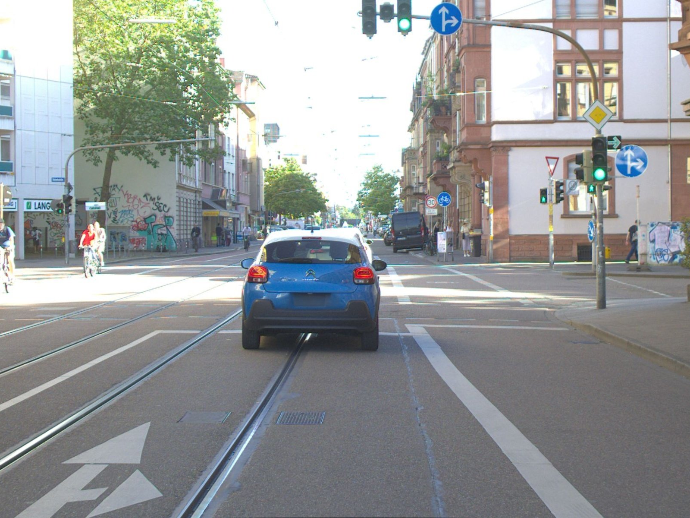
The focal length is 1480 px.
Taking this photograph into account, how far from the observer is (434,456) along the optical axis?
9875 mm

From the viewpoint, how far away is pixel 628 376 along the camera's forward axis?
50.8ft

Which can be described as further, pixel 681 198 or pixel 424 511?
pixel 681 198

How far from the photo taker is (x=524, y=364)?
16521 mm

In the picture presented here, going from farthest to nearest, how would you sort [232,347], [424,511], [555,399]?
[232,347], [555,399], [424,511]

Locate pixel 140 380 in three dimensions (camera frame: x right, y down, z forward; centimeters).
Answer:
(-199, 118, 1440)

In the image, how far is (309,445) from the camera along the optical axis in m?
10.3

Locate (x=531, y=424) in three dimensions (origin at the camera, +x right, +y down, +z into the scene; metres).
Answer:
(1.44, 1.26, 11.38)

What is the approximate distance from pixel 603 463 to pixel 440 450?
3.63 feet

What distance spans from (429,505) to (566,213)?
52.3m

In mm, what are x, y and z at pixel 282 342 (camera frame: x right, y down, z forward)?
(-804, 1064, 18947)

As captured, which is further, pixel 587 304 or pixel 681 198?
pixel 681 198

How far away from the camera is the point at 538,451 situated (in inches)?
397

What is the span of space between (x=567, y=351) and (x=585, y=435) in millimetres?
7789

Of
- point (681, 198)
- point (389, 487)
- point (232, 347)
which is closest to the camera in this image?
point (389, 487)

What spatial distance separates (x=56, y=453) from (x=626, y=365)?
8.33 metres

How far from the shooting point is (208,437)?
10.6 metres

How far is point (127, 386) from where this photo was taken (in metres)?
14.2

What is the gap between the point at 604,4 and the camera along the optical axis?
59672 millimetres

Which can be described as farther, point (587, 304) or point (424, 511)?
point (587, 304)

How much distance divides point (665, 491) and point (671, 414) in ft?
12.5

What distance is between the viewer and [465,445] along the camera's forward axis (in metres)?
10.3

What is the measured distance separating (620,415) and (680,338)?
6.99 metres
